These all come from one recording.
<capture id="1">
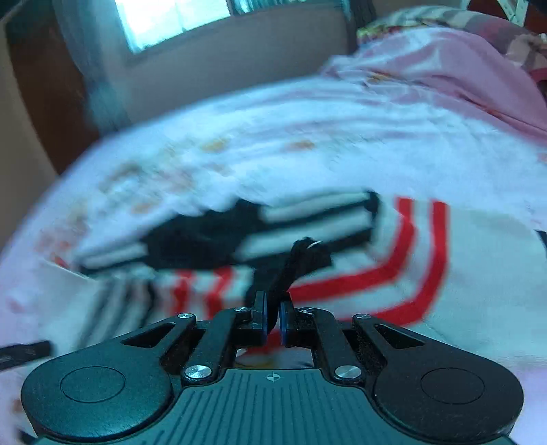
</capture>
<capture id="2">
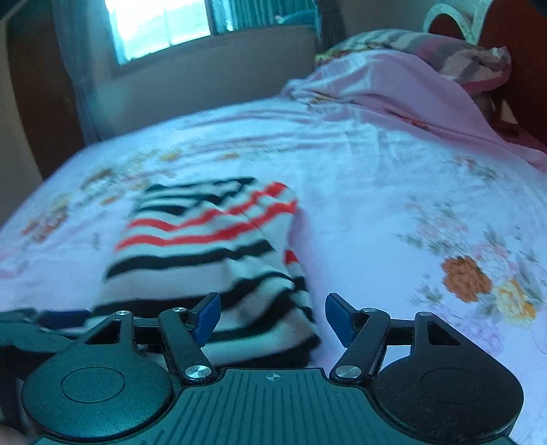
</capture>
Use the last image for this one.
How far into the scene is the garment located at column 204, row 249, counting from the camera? Approx. 23.6 cm
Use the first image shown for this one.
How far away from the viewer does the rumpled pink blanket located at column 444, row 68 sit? Approx. 38.9 cm
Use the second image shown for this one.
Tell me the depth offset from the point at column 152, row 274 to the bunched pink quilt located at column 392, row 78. Approx. 31.2 cm
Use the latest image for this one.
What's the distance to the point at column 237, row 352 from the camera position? Approx. 15.9 cm
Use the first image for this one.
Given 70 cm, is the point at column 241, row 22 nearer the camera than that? No
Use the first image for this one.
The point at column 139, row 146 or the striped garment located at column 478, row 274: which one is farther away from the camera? The point at column 139, row 146
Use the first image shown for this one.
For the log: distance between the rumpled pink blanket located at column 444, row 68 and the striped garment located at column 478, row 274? Approx. 52.2 cm
